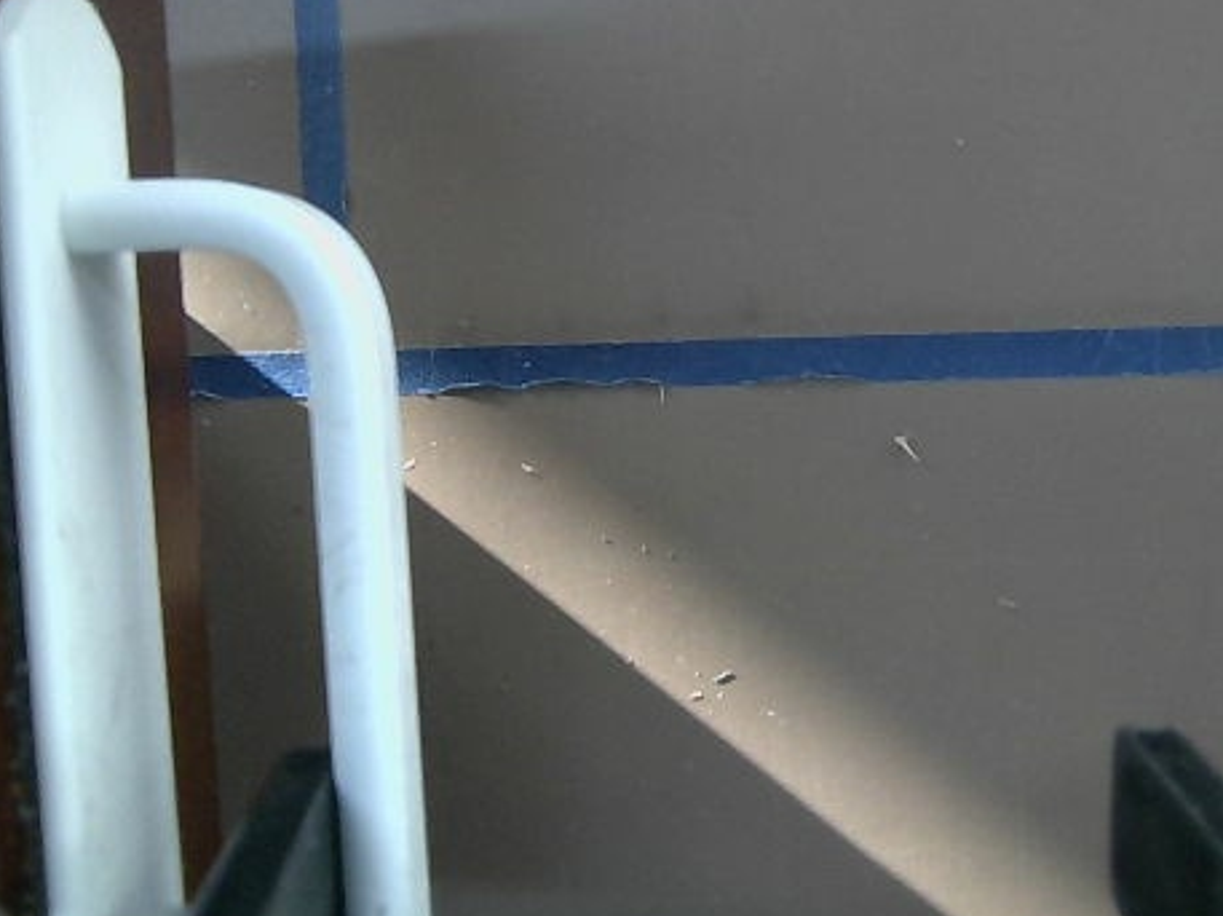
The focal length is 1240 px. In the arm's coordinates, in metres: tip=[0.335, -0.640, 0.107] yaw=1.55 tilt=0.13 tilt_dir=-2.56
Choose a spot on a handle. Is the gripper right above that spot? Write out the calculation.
Handle: at (73, 212)
Going straight down, the gripper lands at: (733, 588)
Error right in the picture: about -0.062 m
Error up in the picture: about 0.069 m
Picture right, in the arm's axes = (cos(yaw), sin(yaw)) = (cos(1.55), sin(1.55)) = (0.021, 1.000)
Picture up, in the arm's axes = (-sin(yaw), cos(yaw)) = (-1.000, 0.021)
Move = error right * picture right + error up * picture up = -0.062 * (0.021, 1.000) + 0.069 * (-1.000, 0.021) = (-0.070, -0.061) m
Goal = tip + move = (0.335, -0.640) + (-0.070, -0.061) = (0.265, -0.701) m
Distance to move = sqrt((-0.070)^2 + (-0.061)^2) = 0.093 m
Lined up (within 0.02 m)? 0.093 >= 0.02, so no
